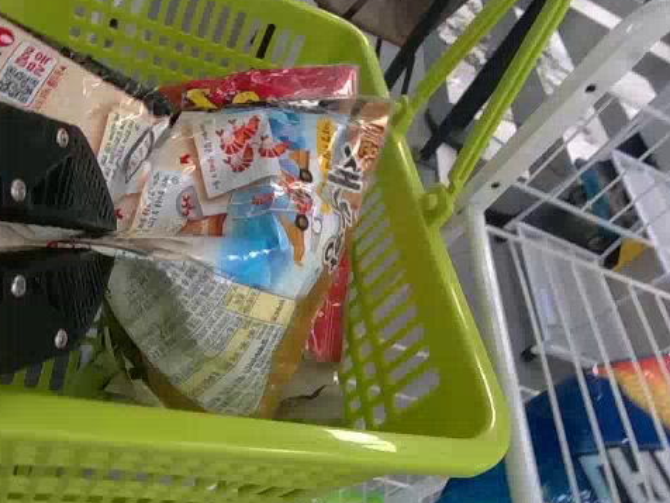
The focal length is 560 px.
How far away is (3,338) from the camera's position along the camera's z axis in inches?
4.96

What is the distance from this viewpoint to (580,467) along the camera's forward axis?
362 millimetres

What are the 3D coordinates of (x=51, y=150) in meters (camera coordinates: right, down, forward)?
(-0.073, -0.026, 0.137)

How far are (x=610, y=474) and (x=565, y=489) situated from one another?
2.9 cm

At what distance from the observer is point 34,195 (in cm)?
13.6

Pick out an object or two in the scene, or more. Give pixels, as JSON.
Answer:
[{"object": "red bag", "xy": [252, 86]}, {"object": "white-and-blue bag", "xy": [218, 330]}, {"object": "beige bag", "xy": [28, 76]}]

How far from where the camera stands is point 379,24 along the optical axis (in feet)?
5.50

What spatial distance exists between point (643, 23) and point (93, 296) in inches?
10.85

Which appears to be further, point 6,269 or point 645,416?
point 645,416

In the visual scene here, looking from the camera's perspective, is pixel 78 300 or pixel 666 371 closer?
pixel 78 300

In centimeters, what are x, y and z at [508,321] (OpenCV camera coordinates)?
(56.8, 23.1, 187.0)

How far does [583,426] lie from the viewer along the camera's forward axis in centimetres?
37.2

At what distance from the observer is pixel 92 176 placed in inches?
6.14

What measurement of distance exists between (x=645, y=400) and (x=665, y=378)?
28 mm

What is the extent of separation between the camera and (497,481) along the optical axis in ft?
1.33

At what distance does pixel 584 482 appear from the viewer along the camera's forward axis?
356 mm
